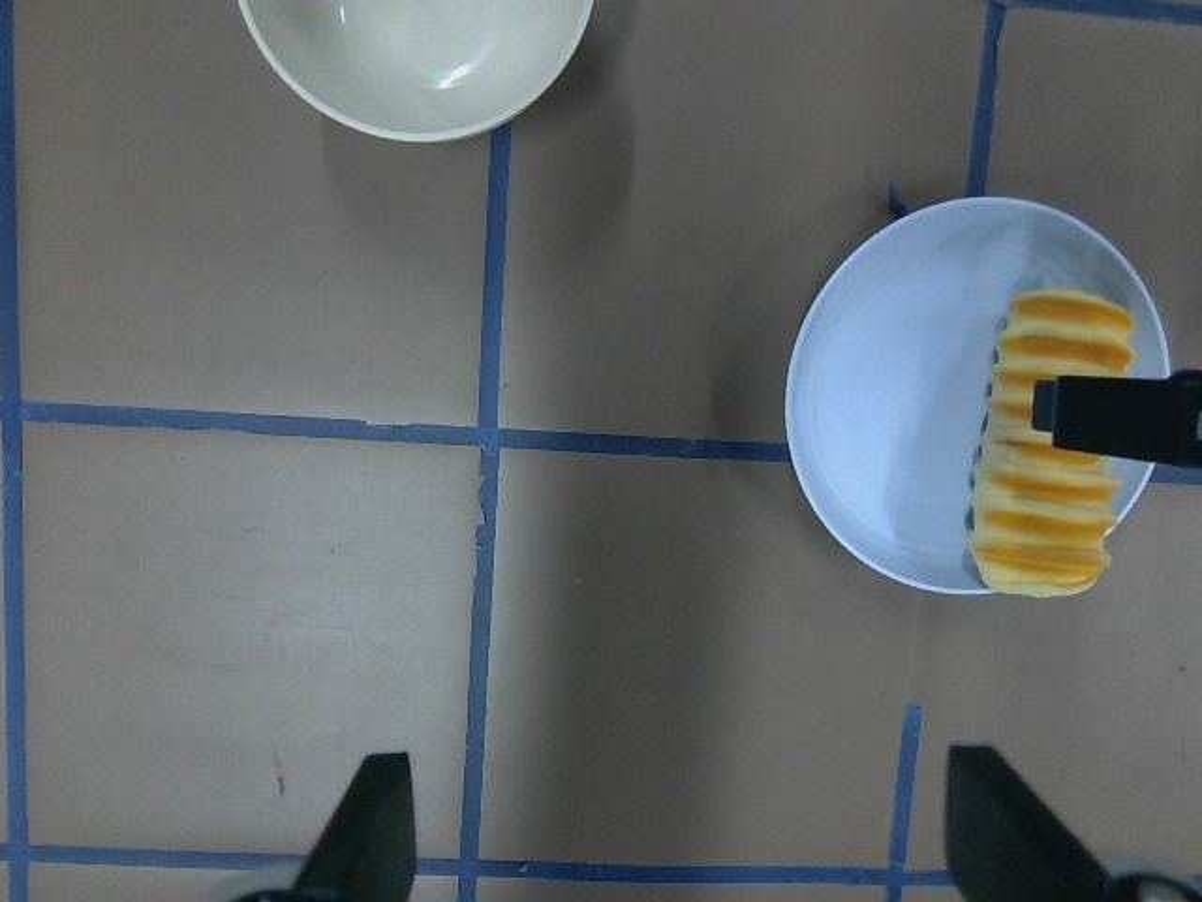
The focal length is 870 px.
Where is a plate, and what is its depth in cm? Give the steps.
Location: (887, 389)
Edge pixels: (831, 531), (1083, 222)
Span in the image = √((1083 − 831)² + (531 − 222)²) = 399 px
Physical span ≈ 19.5 cm
Distance = focal length × physical span ÷ span in the image = 870 × 19.5 ÷ 399 = 42.5 cm
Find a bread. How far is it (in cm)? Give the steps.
Location: (1041, 497)
Edge pixels: (1032, 594), (1068, 292)
Span in the image = √((1068 − 1032)² + (594 − 292)²) = 304 px
Physical span ≈ 14.8 cm
Distance = focal length × physical span ÷ span in the image = 870 × 14.8 ÷ 304 = 42.4 cm
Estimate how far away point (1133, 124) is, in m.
0.450
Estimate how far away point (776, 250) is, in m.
0.448
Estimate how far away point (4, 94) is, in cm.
42.0
